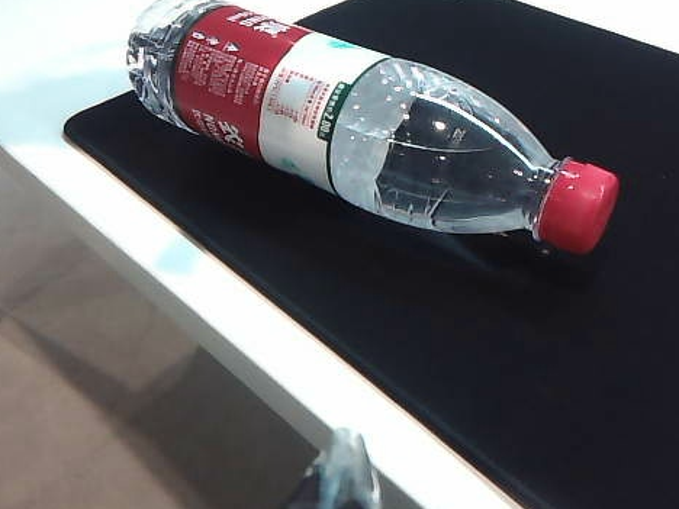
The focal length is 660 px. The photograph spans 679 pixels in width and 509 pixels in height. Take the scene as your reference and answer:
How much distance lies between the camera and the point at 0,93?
39.0 cm

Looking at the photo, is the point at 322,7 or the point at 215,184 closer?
the point at 215,184

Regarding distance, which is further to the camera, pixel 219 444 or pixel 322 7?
pixel 219 444

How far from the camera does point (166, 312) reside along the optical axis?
0.911ft

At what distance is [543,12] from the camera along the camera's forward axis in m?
0.420

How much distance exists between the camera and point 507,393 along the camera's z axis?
21.9 centimetres

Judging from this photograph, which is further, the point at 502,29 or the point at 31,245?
the point at 31,245

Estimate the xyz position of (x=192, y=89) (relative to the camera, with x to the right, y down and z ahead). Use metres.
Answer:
(-0.063, -0.071, 0.286)

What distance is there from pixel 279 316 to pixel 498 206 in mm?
92

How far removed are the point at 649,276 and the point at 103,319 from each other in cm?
112.6

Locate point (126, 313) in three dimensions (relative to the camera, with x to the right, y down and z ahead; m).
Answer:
(-0.381, 0.106, 1.236)

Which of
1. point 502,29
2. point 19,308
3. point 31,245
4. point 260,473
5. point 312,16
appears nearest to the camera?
point 502,29

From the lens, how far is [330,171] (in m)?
0.262

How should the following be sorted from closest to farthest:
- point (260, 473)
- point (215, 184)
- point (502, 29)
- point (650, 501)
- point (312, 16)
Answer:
point (650, 501) → point (215, 184) → point (502, 29) → point (312, 16) → point (260, 473)

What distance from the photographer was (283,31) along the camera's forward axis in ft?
0.918

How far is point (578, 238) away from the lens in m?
0.232

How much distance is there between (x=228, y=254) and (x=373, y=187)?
6.8 cm

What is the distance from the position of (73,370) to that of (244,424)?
32.0 cm

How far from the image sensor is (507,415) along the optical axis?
21.3 centimetres

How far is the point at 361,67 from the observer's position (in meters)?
0.258

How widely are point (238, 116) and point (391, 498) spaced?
16.1 centimetres

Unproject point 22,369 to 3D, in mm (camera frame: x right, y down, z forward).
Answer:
(-528, 190, 1169)

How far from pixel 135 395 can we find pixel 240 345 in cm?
93.3
